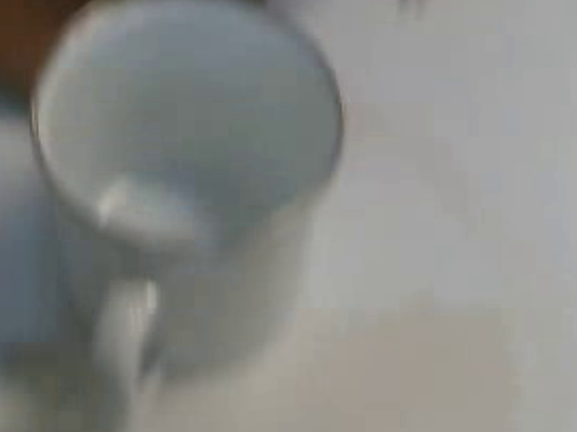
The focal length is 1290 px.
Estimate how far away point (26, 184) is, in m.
0.43
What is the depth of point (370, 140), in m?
0.45
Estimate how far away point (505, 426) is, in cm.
39.9
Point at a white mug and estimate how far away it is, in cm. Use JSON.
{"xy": [184, 114], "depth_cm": 39.3}
